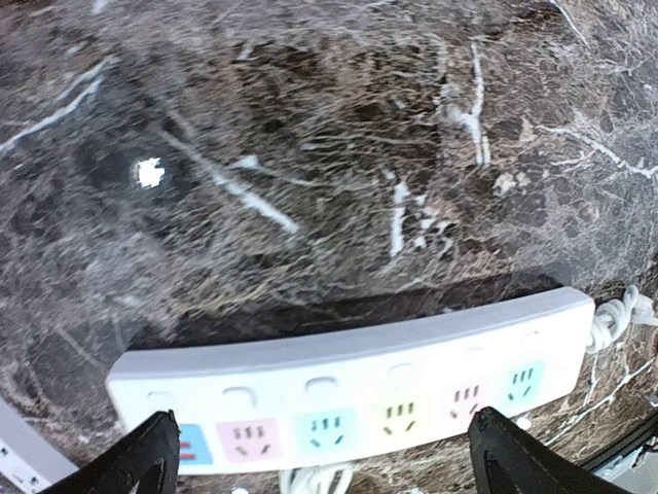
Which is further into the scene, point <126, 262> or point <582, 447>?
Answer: Point <582, 447> is the farther one.
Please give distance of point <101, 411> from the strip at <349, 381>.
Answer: Just about 16.9 cm.
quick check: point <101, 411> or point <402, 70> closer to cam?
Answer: Pretty sure it's point <402, 70>.
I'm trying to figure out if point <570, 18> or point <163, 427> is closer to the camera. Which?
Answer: It's point <163, 427>.
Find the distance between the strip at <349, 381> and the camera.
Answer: It's about 16.8 cm away.
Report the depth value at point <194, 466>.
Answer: It's about 17.1 cm away.
